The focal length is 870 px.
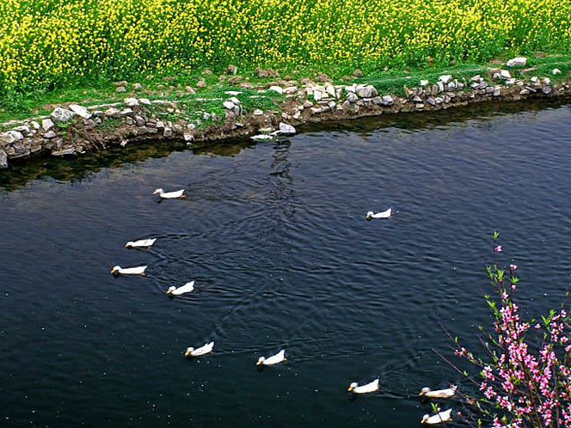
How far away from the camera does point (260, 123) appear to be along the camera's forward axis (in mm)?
29283

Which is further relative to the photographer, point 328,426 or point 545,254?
point 545,254

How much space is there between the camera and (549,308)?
62.1 feet

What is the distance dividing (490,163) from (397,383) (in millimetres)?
12009

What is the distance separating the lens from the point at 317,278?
20.1 metres

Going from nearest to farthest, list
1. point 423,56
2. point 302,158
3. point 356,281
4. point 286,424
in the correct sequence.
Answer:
1. point 286,424
2. point 356,281
3. point 302,158
4. point 423,56

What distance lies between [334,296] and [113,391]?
18.1 feet

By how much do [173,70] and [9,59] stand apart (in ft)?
19.0

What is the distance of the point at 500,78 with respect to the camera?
3319 cm

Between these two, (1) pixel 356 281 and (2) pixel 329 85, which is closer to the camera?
(1) pixel 356 281

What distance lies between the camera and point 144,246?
2138 cm

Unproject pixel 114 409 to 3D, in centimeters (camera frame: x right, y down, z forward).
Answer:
(-312, 358, 1588)

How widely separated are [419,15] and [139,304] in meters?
20.6

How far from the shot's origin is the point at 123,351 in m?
17.5

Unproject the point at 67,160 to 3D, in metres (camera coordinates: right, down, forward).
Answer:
(-6.73, -1.66, 26.73)

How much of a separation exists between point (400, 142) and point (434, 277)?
9.34 metres

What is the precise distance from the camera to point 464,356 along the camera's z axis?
17066 mm

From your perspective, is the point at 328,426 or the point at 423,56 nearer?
the point at 328,426

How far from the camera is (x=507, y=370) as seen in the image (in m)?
10.4

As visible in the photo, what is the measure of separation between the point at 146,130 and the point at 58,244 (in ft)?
25.3

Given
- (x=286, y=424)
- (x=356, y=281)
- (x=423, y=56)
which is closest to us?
(x=286, y=424)

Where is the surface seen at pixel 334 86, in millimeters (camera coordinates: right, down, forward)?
(1743, -4581, 31005)

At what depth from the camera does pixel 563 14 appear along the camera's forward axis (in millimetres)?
37138
